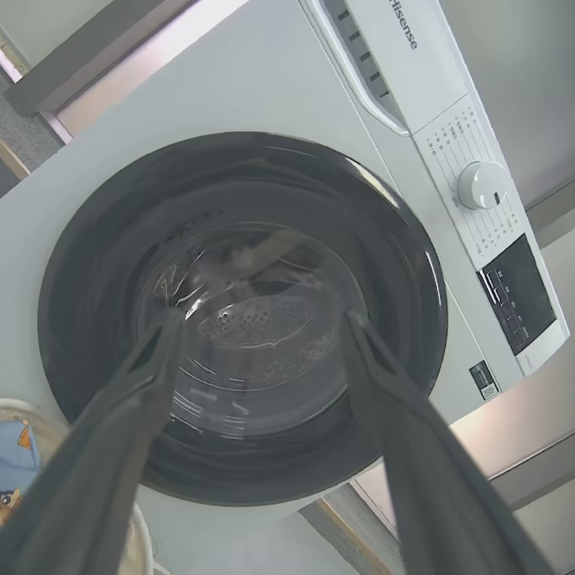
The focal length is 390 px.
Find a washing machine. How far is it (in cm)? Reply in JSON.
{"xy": [283, 192], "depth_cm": 42.3}
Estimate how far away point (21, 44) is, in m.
1.141
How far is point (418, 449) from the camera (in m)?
0.067
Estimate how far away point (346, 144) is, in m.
0.423
